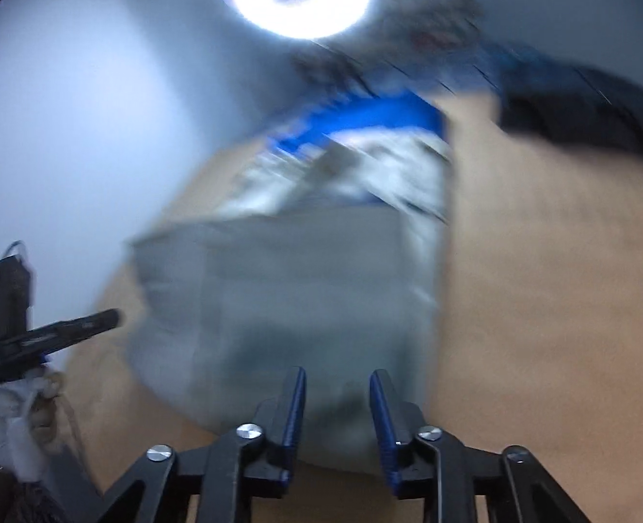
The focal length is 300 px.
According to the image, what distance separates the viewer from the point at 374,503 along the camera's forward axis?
12.3 centimetres

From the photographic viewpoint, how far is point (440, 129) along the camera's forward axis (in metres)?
0.361

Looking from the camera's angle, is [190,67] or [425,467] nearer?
[425,467]

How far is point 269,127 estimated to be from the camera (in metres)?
0.835

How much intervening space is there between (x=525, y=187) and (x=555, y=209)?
0.042 m

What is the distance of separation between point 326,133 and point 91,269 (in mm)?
529

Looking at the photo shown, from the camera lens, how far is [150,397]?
0.809 ft

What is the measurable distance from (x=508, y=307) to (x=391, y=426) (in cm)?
14.5

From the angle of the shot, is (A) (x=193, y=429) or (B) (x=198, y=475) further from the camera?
(A) (x=193, y=429)

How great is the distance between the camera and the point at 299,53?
1.021 meters

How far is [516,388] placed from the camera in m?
0.136

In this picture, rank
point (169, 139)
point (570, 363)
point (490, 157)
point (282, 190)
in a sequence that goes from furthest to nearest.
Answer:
point (169, 139) → point (282, 190) → point (490, 157) → point (570, 363)

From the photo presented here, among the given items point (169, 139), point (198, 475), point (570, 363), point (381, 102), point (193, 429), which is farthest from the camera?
point (169, 139)

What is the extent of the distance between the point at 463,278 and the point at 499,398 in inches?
3.67

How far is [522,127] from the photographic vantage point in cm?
30.5

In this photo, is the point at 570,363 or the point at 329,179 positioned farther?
the point at 329,179

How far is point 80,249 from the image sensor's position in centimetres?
45.8

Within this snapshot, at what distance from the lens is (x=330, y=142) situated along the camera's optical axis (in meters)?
0.336

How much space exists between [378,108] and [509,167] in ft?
0.962

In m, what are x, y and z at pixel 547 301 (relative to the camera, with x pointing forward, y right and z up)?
(0.162, 0.157, -0.023)

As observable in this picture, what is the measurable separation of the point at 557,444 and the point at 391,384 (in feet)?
0.394

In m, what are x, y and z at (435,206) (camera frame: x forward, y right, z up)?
(0.242, 0.098, 0.049)

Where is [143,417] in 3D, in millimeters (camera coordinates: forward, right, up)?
(231, -183, -152)
